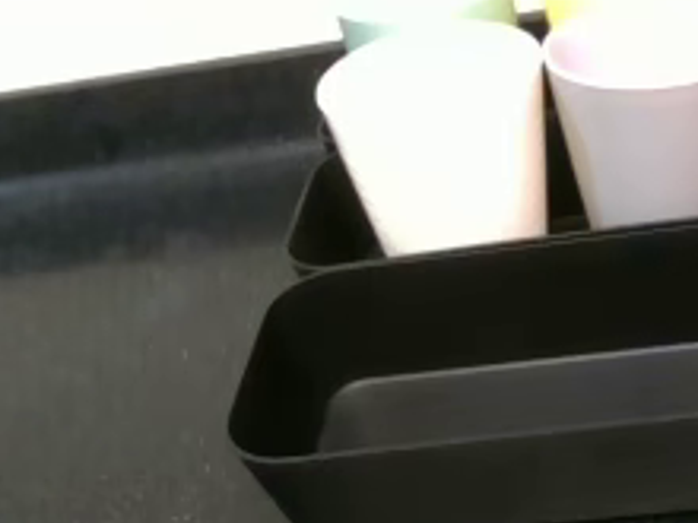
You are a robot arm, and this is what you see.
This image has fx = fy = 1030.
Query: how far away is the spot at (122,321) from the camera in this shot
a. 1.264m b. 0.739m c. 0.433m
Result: c.
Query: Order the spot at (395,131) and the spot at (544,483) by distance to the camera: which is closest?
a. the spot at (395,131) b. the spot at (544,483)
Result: b.
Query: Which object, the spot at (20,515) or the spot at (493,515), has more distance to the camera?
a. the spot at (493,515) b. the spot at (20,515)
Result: b.
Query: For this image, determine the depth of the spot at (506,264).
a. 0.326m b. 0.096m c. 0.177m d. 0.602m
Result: a.
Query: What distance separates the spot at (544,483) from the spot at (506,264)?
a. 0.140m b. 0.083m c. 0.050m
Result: b.
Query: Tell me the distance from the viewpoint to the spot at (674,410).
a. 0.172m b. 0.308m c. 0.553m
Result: b.
